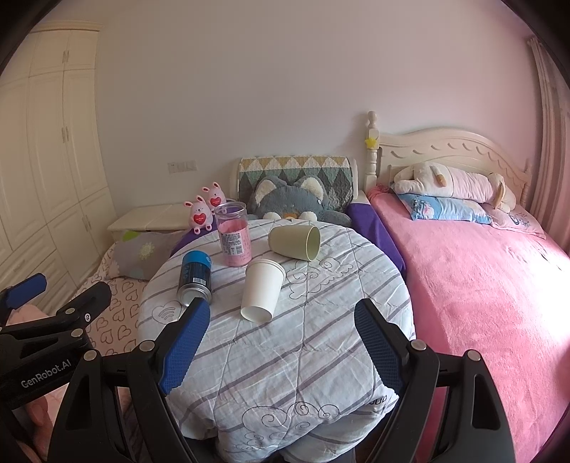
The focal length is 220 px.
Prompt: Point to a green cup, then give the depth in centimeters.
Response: <295, 242>, 47 cm

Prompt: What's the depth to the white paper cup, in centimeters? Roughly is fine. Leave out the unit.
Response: 35

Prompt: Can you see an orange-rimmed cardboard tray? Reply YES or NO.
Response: NO

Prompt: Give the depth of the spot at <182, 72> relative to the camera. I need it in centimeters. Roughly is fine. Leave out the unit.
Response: 109

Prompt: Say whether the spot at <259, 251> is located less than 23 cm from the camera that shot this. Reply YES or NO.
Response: NO

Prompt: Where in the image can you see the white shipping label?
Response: no white shipping label in view

